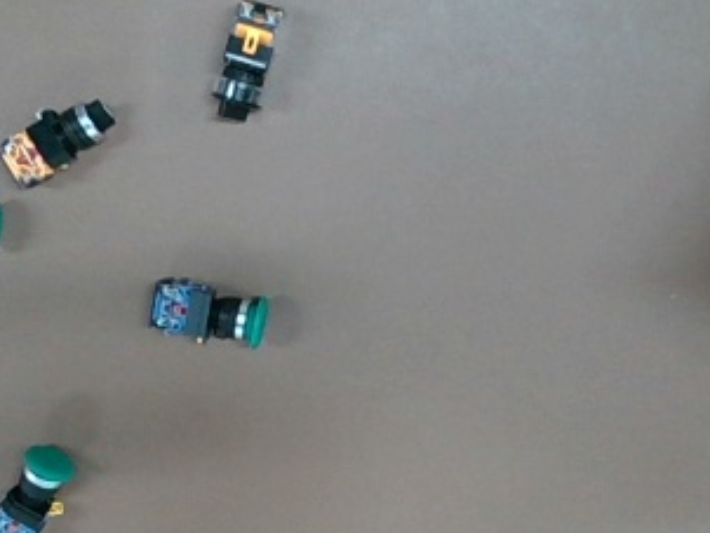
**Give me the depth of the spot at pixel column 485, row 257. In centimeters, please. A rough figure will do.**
65 cm.

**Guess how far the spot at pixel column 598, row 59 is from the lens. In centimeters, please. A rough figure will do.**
63 cm.

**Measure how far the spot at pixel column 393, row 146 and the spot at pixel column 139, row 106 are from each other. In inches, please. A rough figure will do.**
7 in.

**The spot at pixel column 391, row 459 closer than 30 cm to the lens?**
No.

